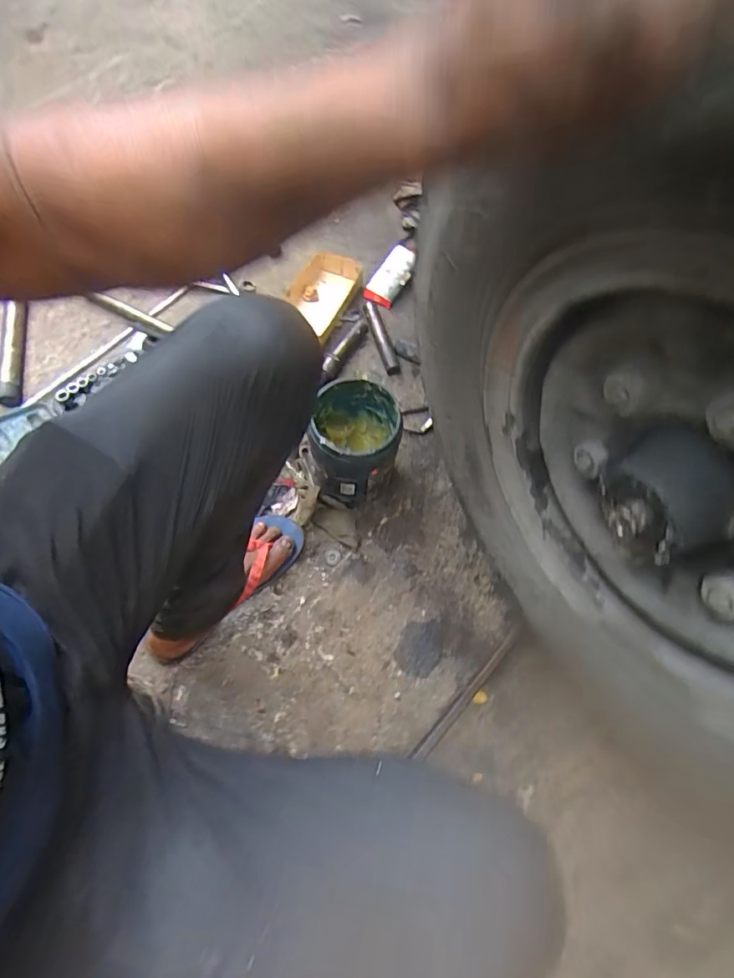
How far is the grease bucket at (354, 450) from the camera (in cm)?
78.8
